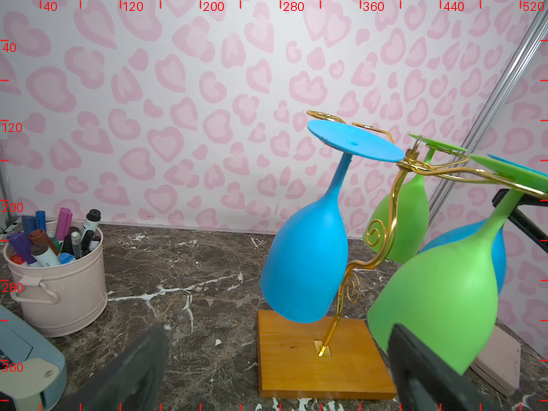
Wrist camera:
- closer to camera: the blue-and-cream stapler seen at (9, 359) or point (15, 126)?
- The blue-and-cream stapler seen at (9, 359).
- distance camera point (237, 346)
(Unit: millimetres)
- Approx. 365 mm.
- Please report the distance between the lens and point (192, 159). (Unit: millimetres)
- Approx. 547 mm.
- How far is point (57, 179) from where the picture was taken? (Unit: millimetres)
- Approx. 488 mm.
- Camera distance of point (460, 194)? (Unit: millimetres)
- Approx. 788 mm.
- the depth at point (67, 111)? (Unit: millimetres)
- Approx. 442 mm.
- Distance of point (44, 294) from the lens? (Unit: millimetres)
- Approx. 277 mm.
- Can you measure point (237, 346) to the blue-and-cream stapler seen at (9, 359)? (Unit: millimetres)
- Approx. 264 mm.
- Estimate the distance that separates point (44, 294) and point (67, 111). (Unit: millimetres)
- Approx. 337 mm.
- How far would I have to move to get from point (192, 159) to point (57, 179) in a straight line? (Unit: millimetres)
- Approx. 275 mm.
